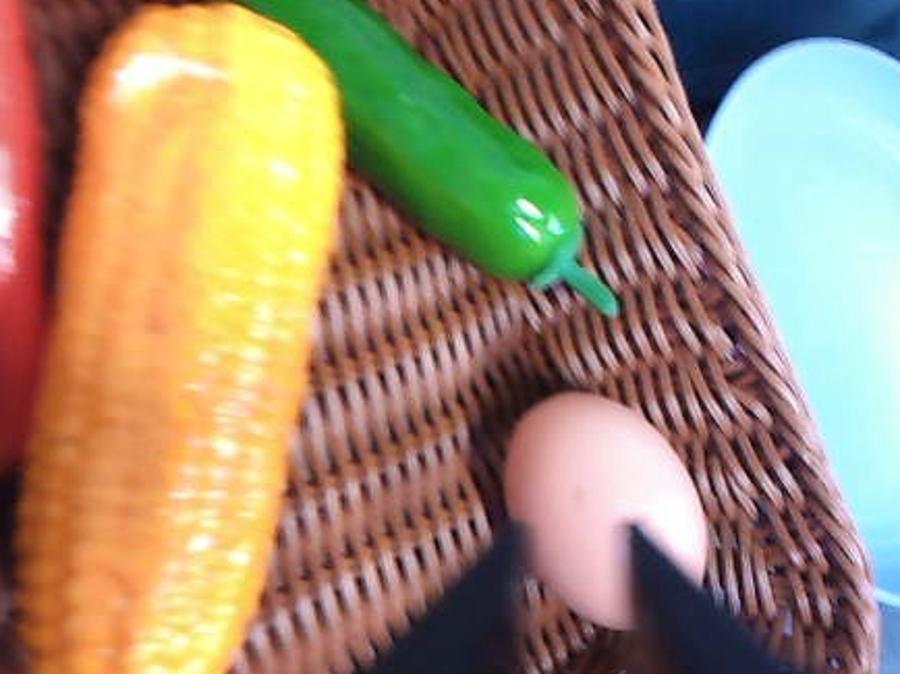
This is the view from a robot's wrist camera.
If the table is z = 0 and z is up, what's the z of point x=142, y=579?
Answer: roughly 0.04 metres
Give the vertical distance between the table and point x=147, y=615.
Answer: roughly 0.03 metres
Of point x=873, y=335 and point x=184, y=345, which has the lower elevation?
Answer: point x=873, y=335
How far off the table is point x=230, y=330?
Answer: roughly 0.04 metres
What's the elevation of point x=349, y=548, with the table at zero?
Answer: roughly 0.00 metres
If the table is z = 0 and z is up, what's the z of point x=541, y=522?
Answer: roughly 0.03 metres
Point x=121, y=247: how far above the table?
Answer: roughly 0.04 metres
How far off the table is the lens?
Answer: roughly 0.21 metres
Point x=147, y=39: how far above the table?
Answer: roughly 0.04 metres
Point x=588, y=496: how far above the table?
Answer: roughly 0.04 metres
